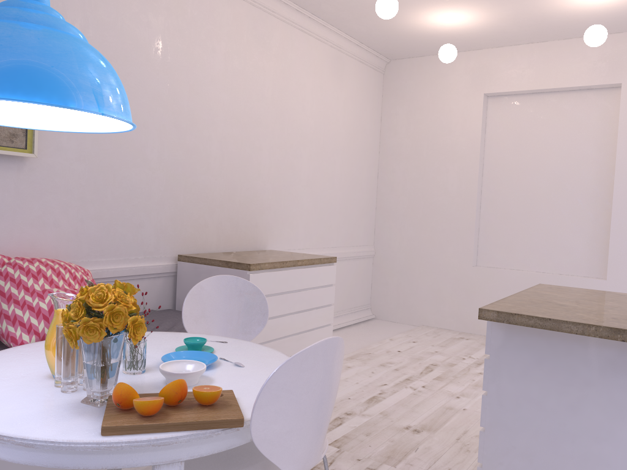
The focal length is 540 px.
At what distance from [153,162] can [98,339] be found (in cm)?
230

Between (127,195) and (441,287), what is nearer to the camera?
(127,195)

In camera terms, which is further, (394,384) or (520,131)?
(520,131)

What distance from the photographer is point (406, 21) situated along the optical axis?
4.88 meters

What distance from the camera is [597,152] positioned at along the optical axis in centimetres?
510

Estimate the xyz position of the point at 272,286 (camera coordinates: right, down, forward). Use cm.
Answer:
(-27, 34, 359)

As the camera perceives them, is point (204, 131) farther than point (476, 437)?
Yes

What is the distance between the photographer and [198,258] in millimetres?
3636

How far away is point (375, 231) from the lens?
6257 mm

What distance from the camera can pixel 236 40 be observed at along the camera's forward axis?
13.6ft

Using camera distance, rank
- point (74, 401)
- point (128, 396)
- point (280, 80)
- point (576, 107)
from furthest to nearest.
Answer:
1. point (576, 107)
2. point (280, 80)
3. point (74, 401)
4. point (128, 396)

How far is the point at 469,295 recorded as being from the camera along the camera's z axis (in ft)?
18.5

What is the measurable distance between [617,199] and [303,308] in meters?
3.10

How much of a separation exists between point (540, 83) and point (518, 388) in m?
3.93

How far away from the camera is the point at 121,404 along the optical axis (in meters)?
1.39

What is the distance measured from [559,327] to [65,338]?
5.47ft

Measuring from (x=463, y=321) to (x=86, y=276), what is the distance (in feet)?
13.1

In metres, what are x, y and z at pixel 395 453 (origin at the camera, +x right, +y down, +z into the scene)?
(0.41, 1.10, 2.72)

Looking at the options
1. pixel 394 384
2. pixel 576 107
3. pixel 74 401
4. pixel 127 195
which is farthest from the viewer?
pixel 576 107

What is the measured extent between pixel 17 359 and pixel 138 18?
234 centimetres

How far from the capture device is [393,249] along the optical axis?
6127 millimetres

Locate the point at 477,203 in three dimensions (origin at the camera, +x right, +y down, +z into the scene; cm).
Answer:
(170, -33, 562)

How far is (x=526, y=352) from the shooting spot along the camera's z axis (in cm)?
219
